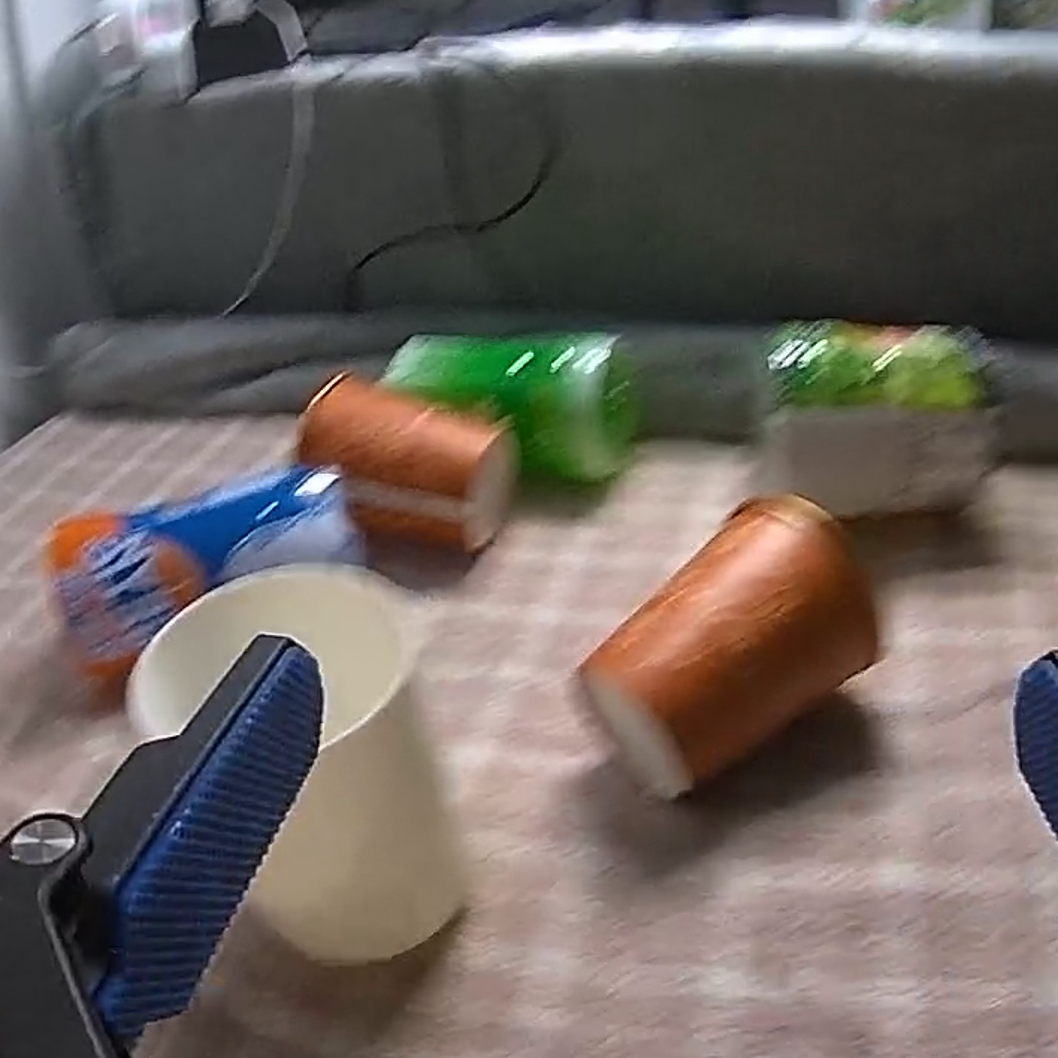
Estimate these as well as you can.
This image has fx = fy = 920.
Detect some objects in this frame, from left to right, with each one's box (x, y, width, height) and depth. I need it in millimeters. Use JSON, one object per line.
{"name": "blue and orange package", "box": [43, 468, 320, 228], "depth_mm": 296}
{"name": "white cup", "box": [126, 565, 340, 399], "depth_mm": 195}
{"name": "brown paper cup", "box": [297, 374, 222, 179], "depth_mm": 373}
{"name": "green plastic bottle", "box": [384, 335, 254, 148], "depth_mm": 413}
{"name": "brown paper cup", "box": [578, 496, 304, 302], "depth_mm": 268}
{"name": "green and white package", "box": [755, 321, 245, 196], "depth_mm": 359}

